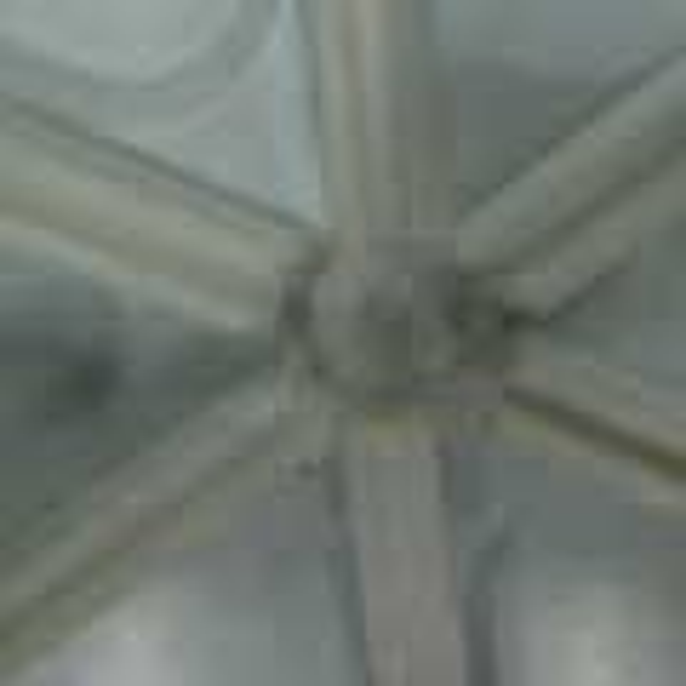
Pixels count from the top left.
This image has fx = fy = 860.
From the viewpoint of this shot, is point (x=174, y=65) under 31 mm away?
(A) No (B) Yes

(A)

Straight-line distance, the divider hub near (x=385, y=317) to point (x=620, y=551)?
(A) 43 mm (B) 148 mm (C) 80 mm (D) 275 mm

(A)

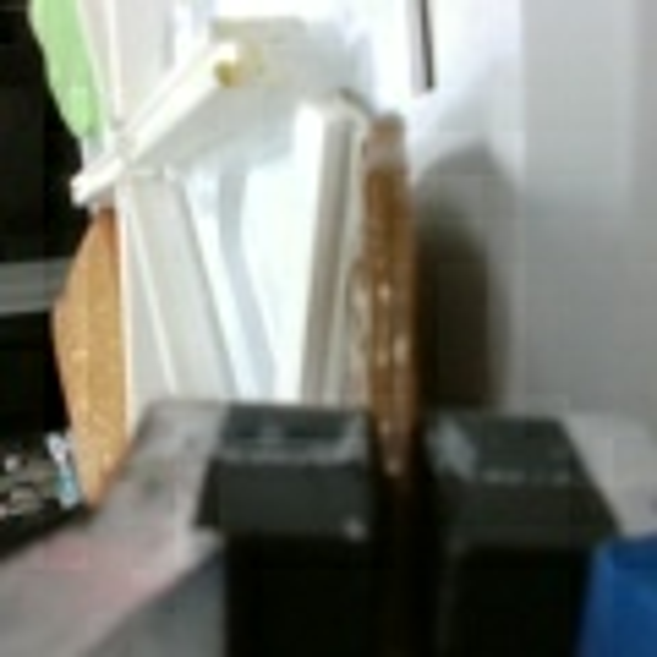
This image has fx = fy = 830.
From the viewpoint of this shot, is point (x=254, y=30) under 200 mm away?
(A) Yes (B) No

(A)

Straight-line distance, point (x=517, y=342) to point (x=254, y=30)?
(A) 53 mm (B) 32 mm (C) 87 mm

(A)

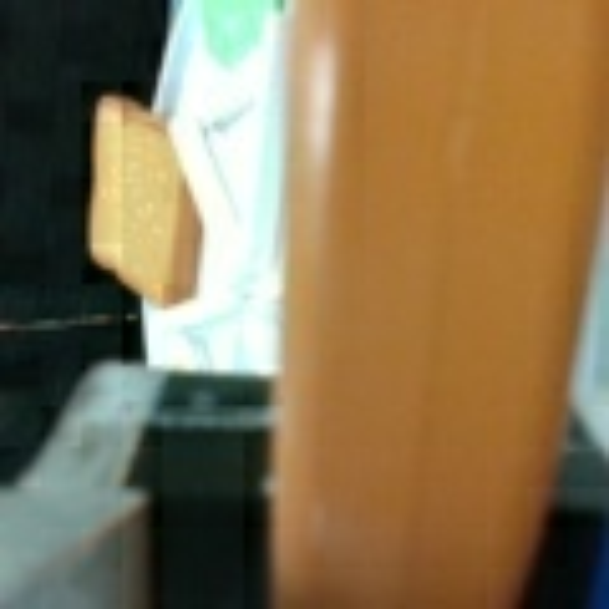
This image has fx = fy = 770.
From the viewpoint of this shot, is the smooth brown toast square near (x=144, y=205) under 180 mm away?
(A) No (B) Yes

(A)

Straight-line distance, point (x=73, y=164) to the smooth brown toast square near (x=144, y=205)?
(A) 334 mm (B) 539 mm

(A)

